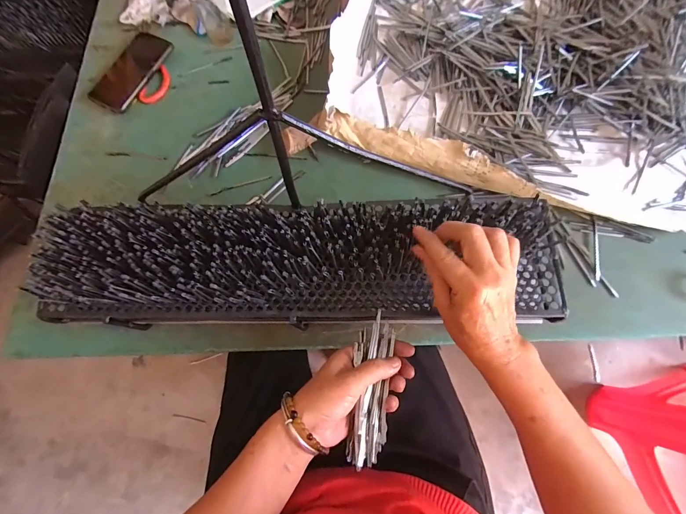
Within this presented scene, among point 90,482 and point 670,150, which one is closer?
point 670,150

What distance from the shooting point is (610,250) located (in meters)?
0.464

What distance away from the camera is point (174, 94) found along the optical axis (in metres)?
0.593

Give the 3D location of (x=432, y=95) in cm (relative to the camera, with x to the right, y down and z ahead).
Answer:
(15.3, -27.6, 55.7)

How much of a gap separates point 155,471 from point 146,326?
79.4cm

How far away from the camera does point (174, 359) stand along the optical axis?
3.407 feet

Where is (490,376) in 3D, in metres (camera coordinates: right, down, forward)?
(0.129, 0.105, 0.287)

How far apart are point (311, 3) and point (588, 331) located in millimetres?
736

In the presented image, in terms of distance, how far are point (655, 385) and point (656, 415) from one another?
158mm

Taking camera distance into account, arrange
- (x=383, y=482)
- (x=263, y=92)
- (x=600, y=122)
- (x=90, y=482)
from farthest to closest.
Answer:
(x=90, y=482), (x=600, y=122), (x=383, y=482), (x=263, y=92)

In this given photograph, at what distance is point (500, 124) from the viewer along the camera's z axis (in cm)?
51.7

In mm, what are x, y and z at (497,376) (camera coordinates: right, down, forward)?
(134, 104, 283)

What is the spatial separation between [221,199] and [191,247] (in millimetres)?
193

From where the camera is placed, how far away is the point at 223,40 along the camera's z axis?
24.13 inches

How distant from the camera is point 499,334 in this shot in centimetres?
28.1

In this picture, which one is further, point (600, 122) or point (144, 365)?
point (144, 365)

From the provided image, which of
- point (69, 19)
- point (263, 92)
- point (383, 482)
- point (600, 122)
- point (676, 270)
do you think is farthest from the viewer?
point (69, 19)

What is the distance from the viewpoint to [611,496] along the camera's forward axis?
9.62 inches

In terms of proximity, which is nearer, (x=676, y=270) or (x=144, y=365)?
(x=676, y=270)

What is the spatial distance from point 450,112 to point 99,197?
0.597 metres

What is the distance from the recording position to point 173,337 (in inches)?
17.24

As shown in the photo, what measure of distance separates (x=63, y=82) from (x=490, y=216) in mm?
745

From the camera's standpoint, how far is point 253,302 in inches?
14.76
